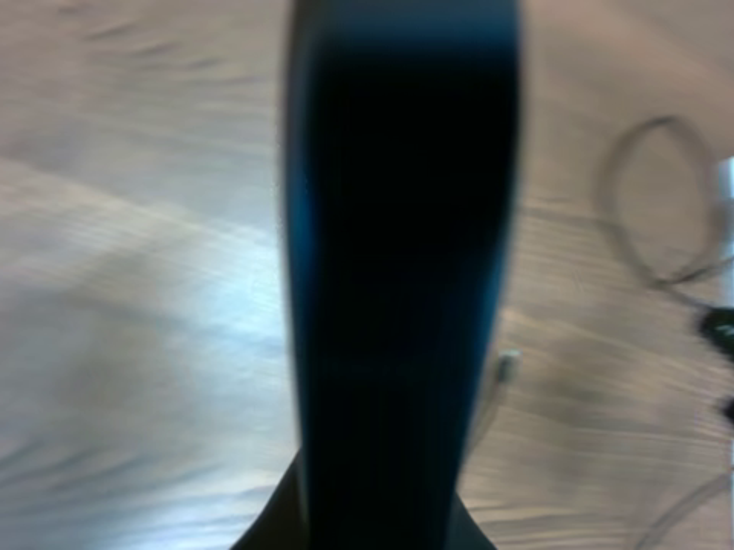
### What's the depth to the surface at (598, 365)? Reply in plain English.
Roughly 0.482 metres from the viewpoint.

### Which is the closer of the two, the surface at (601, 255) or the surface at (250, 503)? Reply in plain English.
That would be the surface at (250, 503).

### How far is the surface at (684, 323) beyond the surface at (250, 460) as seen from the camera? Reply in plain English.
That's about 0.194 metres.

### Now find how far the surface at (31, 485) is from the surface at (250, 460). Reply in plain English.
About 0.131 metres, straight-line.

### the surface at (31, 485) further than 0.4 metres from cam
no

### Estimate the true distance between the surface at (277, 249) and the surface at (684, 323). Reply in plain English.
It's about 0.445 metres.

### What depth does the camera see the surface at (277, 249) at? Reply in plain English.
Its depth is about 0.368 metres.

